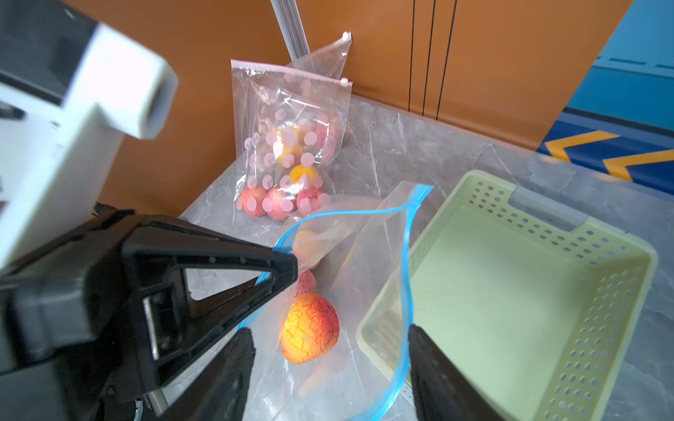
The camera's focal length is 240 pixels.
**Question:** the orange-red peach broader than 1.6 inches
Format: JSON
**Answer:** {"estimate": true}

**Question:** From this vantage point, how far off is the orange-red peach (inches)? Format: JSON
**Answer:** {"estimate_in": 9.2}

